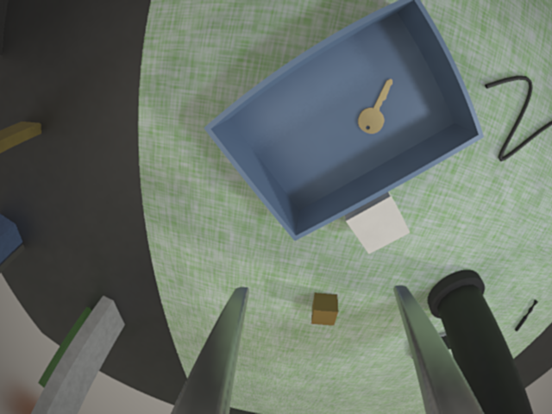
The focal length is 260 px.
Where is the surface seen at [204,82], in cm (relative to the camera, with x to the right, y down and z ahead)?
(-7.0, -11.7, 22.0)

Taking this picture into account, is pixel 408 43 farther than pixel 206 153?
No

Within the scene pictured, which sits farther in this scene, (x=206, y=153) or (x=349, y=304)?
(x=349, y=304)

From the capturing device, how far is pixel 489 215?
23.3cm

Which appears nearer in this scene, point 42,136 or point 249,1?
point 249,1

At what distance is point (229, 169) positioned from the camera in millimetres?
260

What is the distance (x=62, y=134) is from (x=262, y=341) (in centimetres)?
139.5

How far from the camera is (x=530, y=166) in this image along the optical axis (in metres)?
0.193

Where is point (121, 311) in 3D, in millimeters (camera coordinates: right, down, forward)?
(-1255, 822, 1693)

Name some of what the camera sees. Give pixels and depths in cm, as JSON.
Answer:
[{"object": "tray", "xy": [322, 109], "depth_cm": 21.4}, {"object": "key", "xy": [374, 113], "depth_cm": 20.4}, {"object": "cube", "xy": [377, 222], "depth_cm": 21.3}]

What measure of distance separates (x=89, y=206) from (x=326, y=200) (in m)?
1.456

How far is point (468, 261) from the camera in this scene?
0.883 ft

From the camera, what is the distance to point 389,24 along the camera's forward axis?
165 millimetres

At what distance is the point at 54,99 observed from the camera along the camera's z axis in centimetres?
90.9

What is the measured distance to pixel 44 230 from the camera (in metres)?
1.430

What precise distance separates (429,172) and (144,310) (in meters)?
1.925

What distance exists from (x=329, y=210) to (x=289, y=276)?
0.131m

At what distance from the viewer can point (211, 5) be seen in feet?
0.596
